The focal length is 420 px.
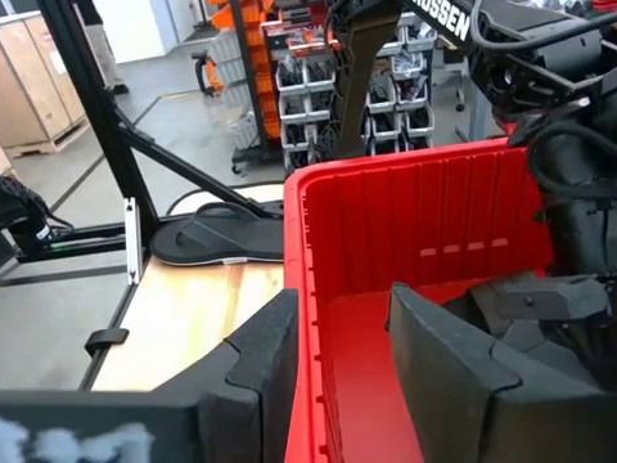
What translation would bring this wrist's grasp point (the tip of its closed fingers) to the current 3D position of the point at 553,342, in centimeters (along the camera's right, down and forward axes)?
(19.1, 7.2, 22.9)

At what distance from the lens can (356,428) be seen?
0.442 m

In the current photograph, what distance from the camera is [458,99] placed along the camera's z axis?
3.474 m

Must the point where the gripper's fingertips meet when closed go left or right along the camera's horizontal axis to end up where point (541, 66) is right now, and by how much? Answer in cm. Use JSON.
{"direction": "right", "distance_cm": 15.7}

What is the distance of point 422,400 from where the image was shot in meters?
0.082

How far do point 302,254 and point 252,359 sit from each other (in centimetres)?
31.2

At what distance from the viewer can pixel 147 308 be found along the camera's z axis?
0.652 metres

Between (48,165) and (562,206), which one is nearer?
(562,206)

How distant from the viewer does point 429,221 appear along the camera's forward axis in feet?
1.769

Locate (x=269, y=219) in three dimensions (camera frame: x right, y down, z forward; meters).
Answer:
(-0.072, -0.022, 0.756)

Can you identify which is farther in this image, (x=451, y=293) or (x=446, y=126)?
(x=446, y=126)

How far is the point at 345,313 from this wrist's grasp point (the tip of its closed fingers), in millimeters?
480

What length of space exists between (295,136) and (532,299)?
2287mm

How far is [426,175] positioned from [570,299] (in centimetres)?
27.6

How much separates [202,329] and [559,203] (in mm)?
476

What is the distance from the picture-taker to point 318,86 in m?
2.250

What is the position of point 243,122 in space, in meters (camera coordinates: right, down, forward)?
(-0.472, -0.788, 3.014)

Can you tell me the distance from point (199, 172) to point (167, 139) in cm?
317.3

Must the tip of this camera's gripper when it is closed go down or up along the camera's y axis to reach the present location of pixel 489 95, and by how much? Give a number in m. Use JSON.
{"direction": "up", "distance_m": 0.124}

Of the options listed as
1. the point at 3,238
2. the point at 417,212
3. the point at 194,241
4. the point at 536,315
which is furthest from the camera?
the point at 3,238

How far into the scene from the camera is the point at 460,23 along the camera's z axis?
1.110 ft

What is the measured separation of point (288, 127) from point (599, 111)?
7.375 ft

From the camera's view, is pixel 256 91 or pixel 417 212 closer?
pixel 417 212

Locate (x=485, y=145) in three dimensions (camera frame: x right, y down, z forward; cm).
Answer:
(20.7, -10.0, 48.8)

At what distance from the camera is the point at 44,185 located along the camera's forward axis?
3.203 meters

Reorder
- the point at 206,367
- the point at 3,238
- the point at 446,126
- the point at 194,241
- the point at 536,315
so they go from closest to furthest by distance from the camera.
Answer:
the point at 206,367 < the point at 536,315 < the point at 194,241 < the point at 3,238 < the point at 446,126

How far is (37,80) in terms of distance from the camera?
3.630 metres
